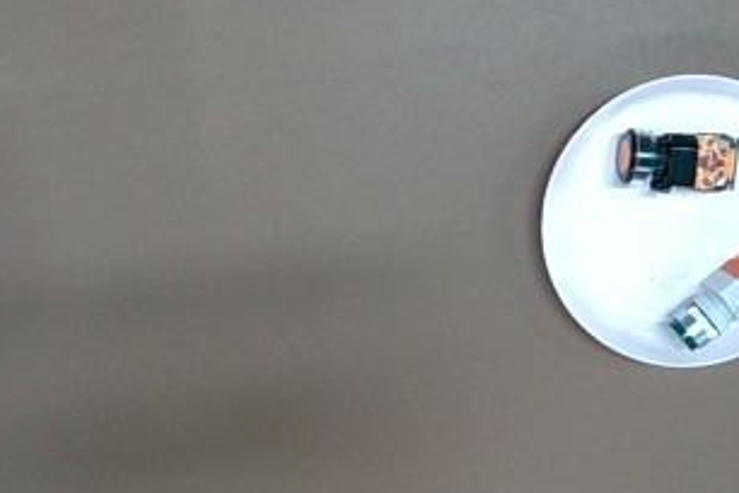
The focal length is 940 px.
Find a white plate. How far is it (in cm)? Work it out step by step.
Location: (631, 252)
Endpoints: (689, 76), (689, 366)
Size in pixels = 366 − 76 = 290 px
Physical size ≈ 18.4 cm
Distance from the camera = focal length × physical size ÷ size in pixels = 940 × 18.4 ÷ 290 = 59.6 cm
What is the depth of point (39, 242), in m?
0.62
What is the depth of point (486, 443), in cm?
63.1
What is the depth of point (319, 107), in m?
0.60
